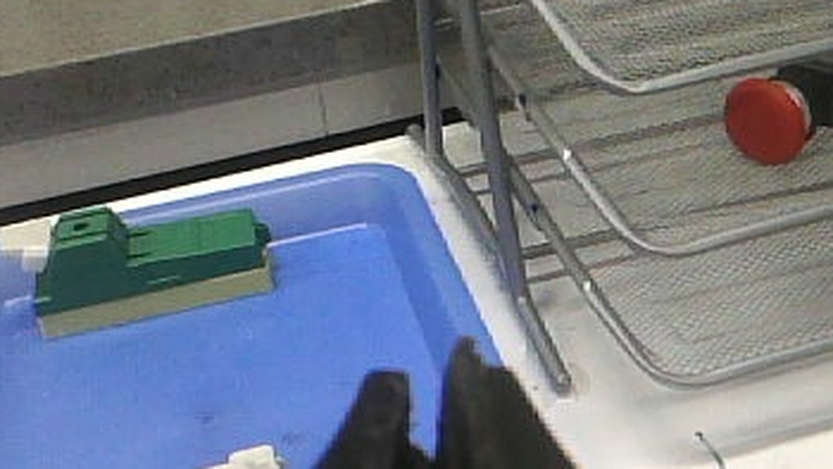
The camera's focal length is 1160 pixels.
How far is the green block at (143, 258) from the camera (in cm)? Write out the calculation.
True size ~ 11.4 cm
Opposite edges: (37, 278), (267, 236)
Size in pixels = sqrt((267 - 37)**2 + (278 - 236)**2) = 234 px
Depth = focal length * true size / size in pixels = 1160 * 11.4 / 234 = 56.5 cm
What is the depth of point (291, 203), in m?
0.649
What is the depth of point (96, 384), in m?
0.560
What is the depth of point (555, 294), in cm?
58.7
